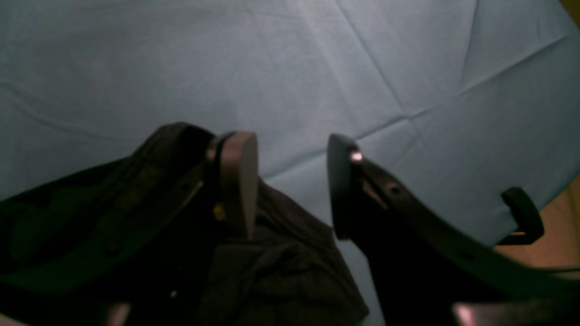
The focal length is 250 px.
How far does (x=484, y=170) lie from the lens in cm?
30.2

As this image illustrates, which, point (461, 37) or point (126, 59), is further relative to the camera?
point (461, 37)

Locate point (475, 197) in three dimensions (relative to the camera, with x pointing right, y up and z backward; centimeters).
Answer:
(21.5, -3.9, -28.8)

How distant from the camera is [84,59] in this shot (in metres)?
0.252

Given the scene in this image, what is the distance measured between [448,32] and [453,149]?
19.0 centimetres

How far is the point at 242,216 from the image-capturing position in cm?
9.3

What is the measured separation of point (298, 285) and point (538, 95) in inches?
17.11

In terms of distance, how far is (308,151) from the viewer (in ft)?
0.881

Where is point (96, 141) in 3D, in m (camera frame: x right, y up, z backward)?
(-0.181, 0.020, -0.230)

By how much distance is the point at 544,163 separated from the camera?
32.2 centimetres

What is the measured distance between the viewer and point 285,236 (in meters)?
0.228

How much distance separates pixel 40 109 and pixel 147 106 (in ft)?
0.307

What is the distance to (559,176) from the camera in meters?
0.320

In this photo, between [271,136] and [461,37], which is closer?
[271,136]

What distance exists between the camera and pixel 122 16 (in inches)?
10.86

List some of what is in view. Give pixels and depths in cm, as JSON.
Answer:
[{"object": "T-shirt", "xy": [273, 272], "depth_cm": 21.3}]

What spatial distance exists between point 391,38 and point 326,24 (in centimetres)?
9.4

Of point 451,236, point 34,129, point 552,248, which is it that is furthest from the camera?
point 552,248
